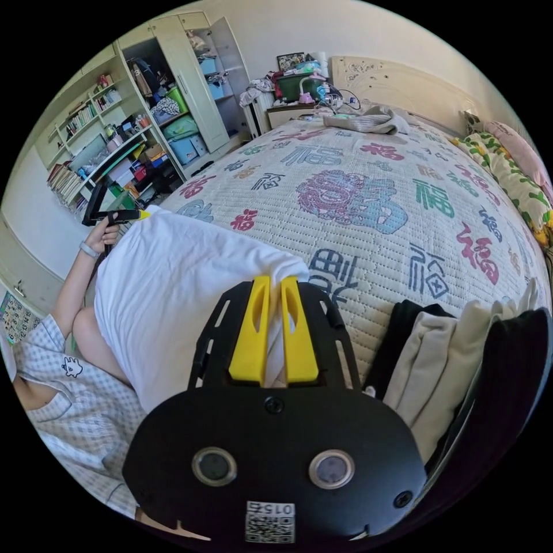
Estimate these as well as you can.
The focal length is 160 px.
Given the point at (341, 251) and the point at (208, 152), return the one farther from the camera. Answer: The point at (208, 152)
Guess how far the point at (203, 147) is from the lens. In cm, please. Answer: 172.1 centimetres
Find the depth of the point at (329, 235). In cm, please. Answer: 22.5 centimetres
Which of the two, the point at (269, 227) or the point at (290, 364), is further from the camera? Answer: The point at (269, 227)
Quick one: depth of the point at (371, 190), in cm? Answer: 25.2 centimetres
Using depth, how far is the point at (341, 251) from the point at (208, 152), in cm? Answer: 259.9 centimetres
